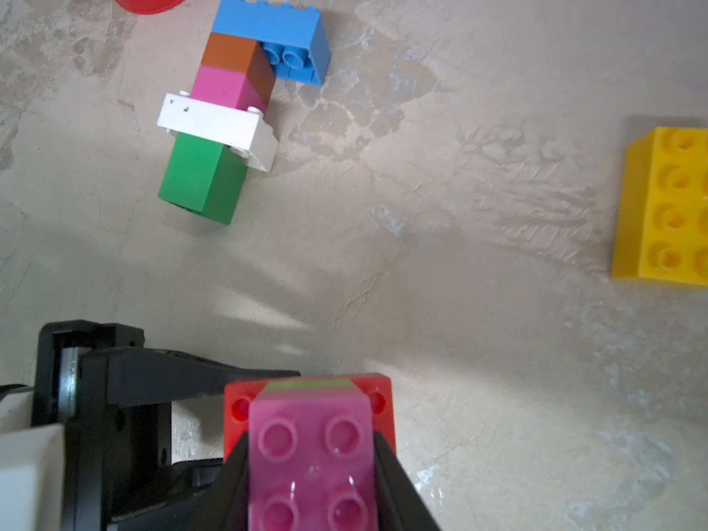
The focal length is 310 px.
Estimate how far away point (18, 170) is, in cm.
25.9
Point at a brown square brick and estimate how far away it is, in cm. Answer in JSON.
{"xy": [230, 53], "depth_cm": 18.1}
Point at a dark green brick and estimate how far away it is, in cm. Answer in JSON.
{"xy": [200, 179], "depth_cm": 18.0}
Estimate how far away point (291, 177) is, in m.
0.20
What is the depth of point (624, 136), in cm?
16.1
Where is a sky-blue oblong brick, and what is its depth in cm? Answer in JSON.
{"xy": [268, 24], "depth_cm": 17.7}
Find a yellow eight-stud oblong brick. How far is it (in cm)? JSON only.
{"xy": [684, 208], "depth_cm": 13.6}
